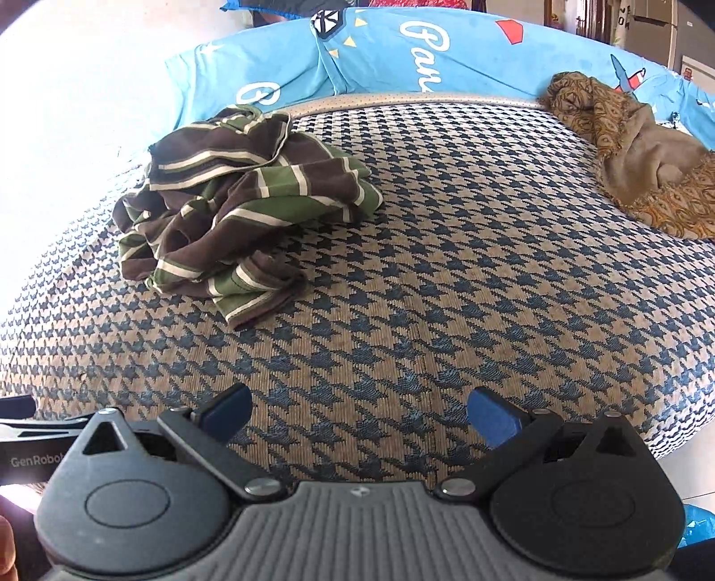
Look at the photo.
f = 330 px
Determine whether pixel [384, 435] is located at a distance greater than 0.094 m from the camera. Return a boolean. true
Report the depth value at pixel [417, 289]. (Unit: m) around 0.223 m
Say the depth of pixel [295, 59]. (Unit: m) around 0.420 m
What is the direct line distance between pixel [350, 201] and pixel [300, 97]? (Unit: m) around 0.346 m
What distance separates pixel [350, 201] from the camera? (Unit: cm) around 25.3 cm
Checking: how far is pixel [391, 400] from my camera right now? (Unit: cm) around 17.7 cm
